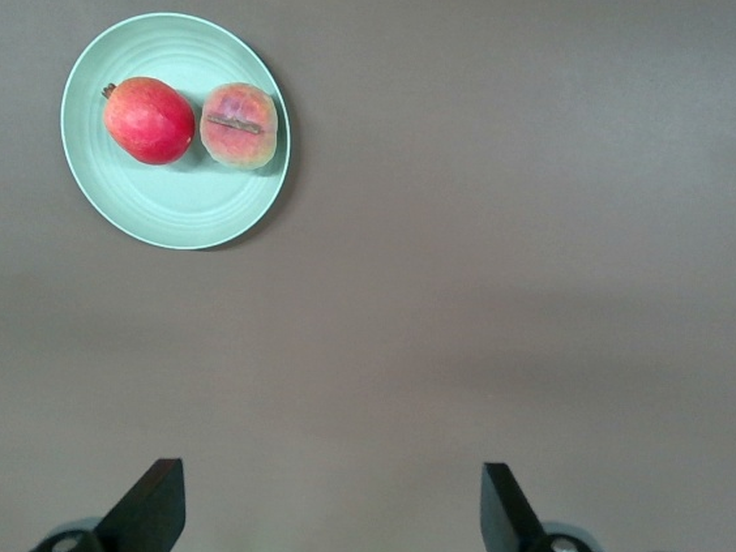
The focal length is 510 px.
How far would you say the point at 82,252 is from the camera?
55.6 cm

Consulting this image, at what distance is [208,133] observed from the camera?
0.47 meters

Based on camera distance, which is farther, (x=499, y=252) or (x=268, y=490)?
(x=268, y=490)

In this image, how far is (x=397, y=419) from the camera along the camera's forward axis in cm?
60.4

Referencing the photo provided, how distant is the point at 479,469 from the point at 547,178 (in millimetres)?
359

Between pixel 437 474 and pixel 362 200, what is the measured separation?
0.35m

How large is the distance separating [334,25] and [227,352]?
370 mm

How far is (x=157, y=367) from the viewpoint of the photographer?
1.924ft

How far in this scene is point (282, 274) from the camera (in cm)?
56.3

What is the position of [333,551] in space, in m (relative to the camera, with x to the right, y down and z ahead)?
(-0.045, 0.360, 0.648)

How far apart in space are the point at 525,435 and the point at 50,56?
667 mm

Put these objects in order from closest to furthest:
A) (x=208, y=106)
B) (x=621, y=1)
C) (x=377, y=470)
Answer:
(x=208, y=106), (x=621, y=1), (x=377, y=470)

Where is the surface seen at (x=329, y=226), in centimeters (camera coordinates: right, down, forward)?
(-4.2, -5.4, 55.1)

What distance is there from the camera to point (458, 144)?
0.53 meters

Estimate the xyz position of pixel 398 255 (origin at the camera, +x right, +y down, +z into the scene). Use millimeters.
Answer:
(34, -23, 558)

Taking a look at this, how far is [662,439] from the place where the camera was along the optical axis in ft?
2.01

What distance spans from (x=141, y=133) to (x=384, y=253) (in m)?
0.27

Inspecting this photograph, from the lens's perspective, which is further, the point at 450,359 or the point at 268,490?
the point at 268,490

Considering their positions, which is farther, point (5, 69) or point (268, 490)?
point (268, 490)

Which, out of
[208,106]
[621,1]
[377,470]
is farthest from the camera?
[377,470]

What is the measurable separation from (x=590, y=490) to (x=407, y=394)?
271mm

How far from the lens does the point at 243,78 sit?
511 mm

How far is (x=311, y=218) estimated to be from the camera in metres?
0.55
